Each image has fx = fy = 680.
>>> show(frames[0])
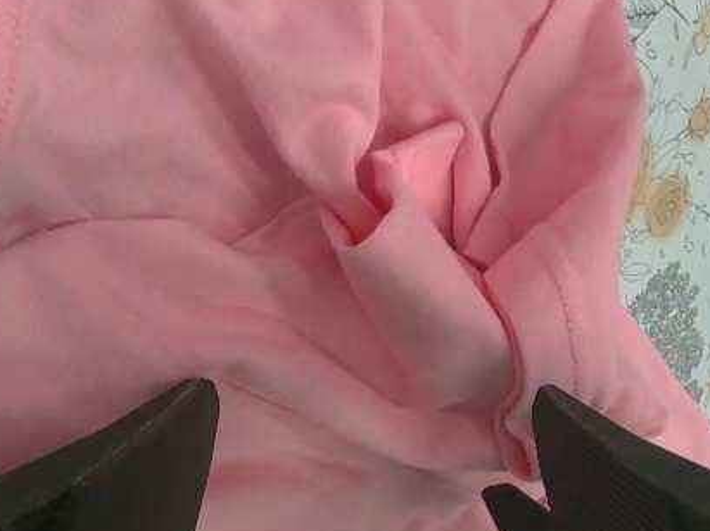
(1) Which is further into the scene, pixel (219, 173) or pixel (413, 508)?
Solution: pixel (413, 508)
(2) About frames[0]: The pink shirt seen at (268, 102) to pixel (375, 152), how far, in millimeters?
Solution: ~32 millimetres
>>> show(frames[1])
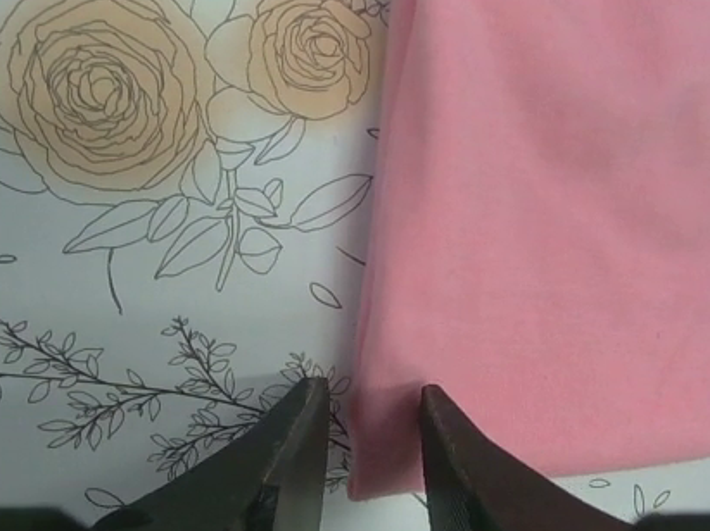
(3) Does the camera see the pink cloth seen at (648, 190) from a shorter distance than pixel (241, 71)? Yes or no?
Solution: no
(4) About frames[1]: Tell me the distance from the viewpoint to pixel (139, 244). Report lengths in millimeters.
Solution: ~135 millimetres
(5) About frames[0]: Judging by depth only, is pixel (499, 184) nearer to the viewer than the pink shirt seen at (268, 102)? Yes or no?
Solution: no
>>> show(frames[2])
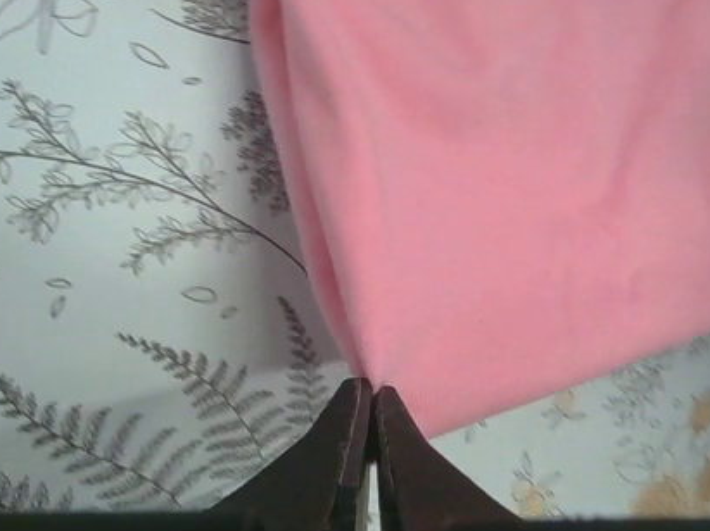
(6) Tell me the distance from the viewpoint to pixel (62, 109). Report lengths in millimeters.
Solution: ~159 millimetres
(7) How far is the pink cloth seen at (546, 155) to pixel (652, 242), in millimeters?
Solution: ~52 millimetres
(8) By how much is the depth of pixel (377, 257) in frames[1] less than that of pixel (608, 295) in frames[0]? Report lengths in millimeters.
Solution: 34 millimetres
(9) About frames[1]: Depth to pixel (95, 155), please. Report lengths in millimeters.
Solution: ~130 millimetres
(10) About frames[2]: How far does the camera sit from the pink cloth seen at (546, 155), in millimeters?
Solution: ~215 millimetres
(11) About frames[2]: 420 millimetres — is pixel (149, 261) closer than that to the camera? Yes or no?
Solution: yes
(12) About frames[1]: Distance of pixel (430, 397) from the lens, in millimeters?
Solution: ~131 millimetres
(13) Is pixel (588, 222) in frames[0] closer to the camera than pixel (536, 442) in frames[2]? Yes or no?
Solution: yes
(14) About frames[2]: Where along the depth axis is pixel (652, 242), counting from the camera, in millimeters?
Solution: ~231 millimetres
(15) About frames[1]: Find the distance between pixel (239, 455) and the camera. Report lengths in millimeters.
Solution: ~97 millimetres
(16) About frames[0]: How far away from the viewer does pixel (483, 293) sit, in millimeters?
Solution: ~181 millimetres
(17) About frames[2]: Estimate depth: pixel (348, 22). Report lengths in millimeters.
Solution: ~181 millimetres
